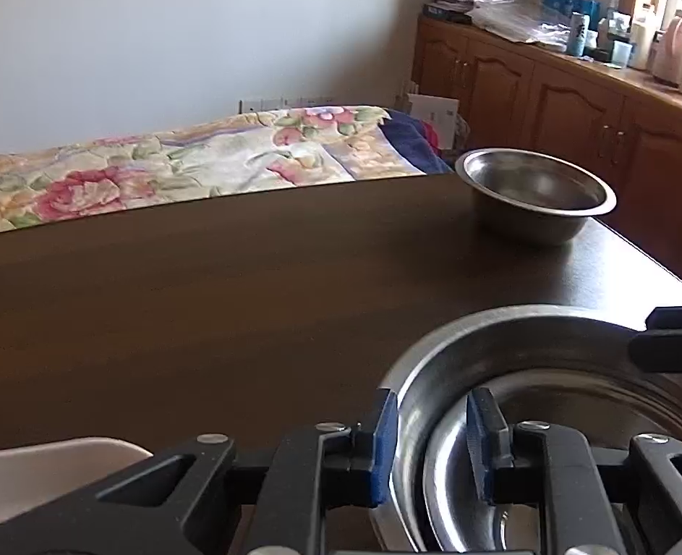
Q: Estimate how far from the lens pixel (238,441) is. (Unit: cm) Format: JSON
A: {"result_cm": 24.0}
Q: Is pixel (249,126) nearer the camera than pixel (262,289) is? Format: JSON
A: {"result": false}
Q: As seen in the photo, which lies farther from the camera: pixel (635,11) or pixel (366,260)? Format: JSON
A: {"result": "pixel (635,11)"}
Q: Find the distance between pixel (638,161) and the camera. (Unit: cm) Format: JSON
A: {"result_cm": 128.1}
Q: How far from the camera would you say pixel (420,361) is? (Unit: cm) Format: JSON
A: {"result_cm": 18.7}
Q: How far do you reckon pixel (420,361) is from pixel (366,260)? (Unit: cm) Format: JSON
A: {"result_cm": 19.2}
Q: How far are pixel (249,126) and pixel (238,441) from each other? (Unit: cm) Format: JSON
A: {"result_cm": 121.3}
